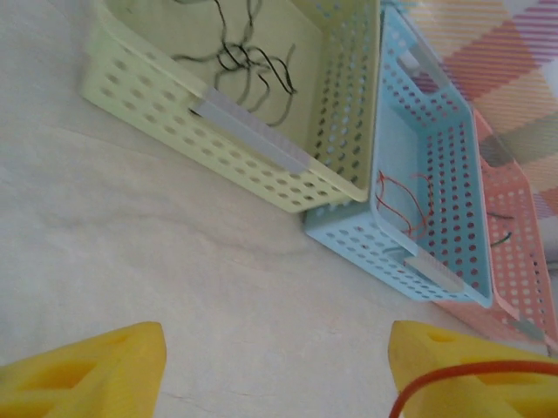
<question>Gripper needs to face the light green basket near 309,163. What's the shift across and up/down?
[A] 2.2 cm to the left / 0.3 cm up [B] 2.2 cm to the right / 0.3 cm up</question>
<answer>B</answer>
<question>I need to know whether the pink basket near 520,315 is less than 60 cm from the hand's fingertips.
[A] No [B] Yes</question>
<answer>B</answer>
<question>How far must I push the gripper forward so the fingertips line up with the blue basket near 446,239?
[A] 50.5 cm [B] 88.4 cm [C] 28.9 cm [D] 154.6 cm</question>
<answer>C</answer>
